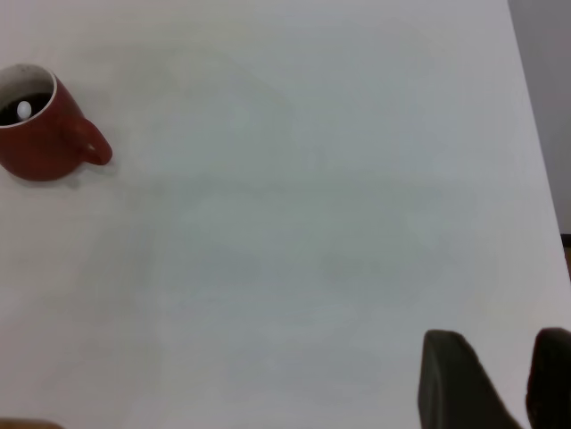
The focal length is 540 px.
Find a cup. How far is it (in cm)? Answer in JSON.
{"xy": [45, 147], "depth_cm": 52.1}
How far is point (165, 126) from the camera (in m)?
0.587
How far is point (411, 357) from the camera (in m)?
0.473
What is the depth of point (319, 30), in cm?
66.2
